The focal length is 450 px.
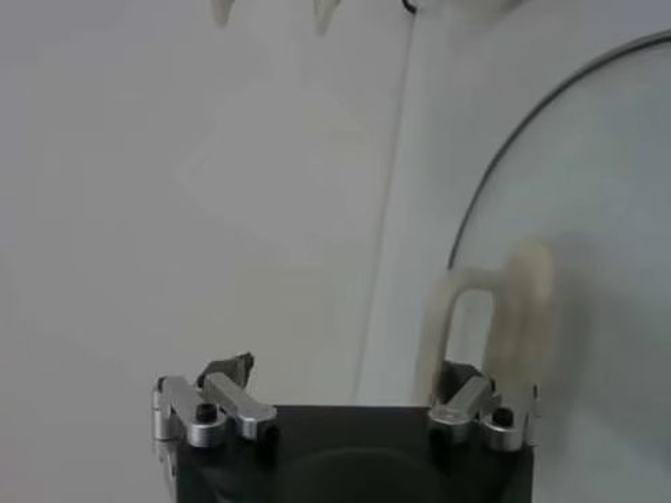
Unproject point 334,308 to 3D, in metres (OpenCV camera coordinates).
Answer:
(-0.002, 0.071, 0.567)

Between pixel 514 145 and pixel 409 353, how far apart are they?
21.7 centimetres

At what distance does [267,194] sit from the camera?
0.541 metres

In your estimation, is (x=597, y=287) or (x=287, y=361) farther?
(x=287, y=361)

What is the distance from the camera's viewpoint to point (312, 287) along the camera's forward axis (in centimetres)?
56.1

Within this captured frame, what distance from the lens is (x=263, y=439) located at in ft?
0.480

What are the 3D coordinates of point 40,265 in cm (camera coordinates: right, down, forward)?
(-34.7, 1.7, 51.6)

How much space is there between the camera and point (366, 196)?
21.89 inches

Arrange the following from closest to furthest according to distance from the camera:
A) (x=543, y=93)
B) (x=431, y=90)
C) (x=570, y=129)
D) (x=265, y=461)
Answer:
(x=265, y=461) < (x=570, y=129) < (x=543, y=93) < (x=431, y=90)

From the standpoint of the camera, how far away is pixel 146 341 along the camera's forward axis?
0.542 metres

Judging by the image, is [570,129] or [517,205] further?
[517,205]

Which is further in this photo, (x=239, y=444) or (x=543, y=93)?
(x=543, y=93)

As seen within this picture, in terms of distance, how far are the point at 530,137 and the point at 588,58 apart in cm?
5.3

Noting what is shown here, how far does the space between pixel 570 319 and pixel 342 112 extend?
1.280ft

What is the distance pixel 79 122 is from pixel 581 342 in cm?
53.7

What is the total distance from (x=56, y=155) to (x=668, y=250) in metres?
0.569

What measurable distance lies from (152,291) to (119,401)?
144 mm

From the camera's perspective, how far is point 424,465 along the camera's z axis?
135mm

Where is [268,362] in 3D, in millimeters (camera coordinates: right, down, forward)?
(-85, 140, 565)

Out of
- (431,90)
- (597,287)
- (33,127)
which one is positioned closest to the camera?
(597,287)

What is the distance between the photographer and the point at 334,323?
22.41 inches

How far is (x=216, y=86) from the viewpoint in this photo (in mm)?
520

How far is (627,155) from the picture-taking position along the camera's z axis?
200 millimetres
